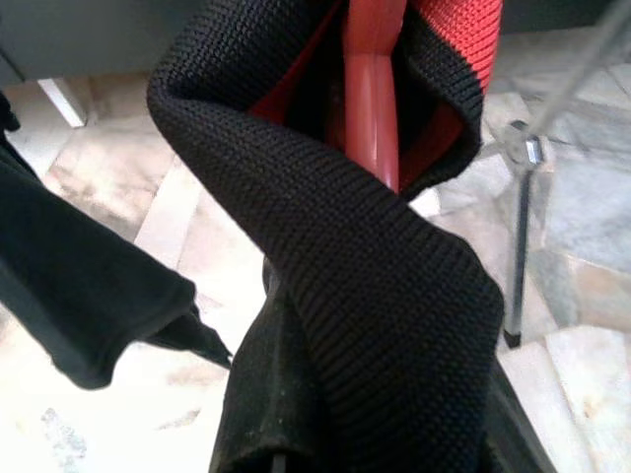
depth from camera for the spot at (565, 447)
Tell me briefly.
In camera coordinates, the spot at (565, 447) has a depth of 669 mm.

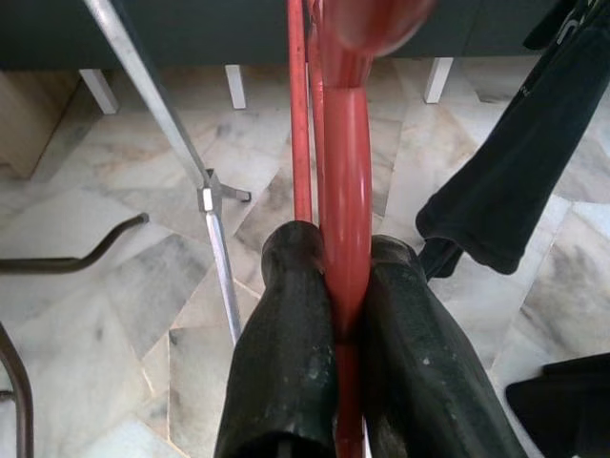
depth from camera for the spot at (124, 155)
Tell me briefly.
In camera coordinates, the spot at (124, 155) has a depth of 1076 mm.

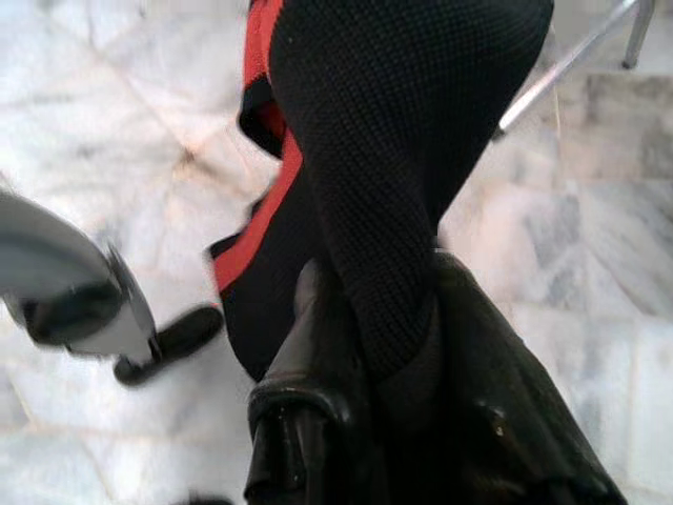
depth from camera for the spot at (62, 487)
Tell me briefly.
In camera coordinates, the spot at (62, 487) has a depth of 673 mm.

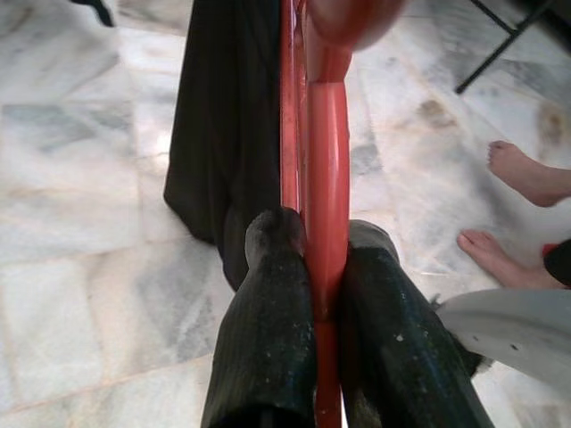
depth from camera for the spot at (421, 129)
Tell me briefly.
In camera coordinates, the spot at (421, 129) has a depth of 1019 mm.

